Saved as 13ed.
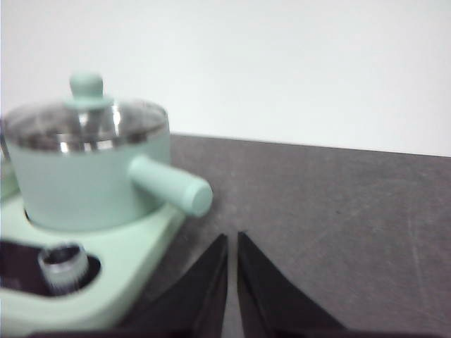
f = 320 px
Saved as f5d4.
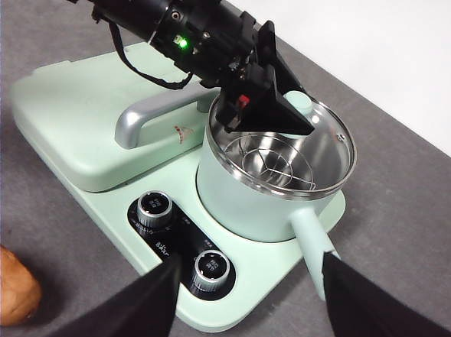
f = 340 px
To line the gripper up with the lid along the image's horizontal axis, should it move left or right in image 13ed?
Left.

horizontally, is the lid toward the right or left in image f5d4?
Right.

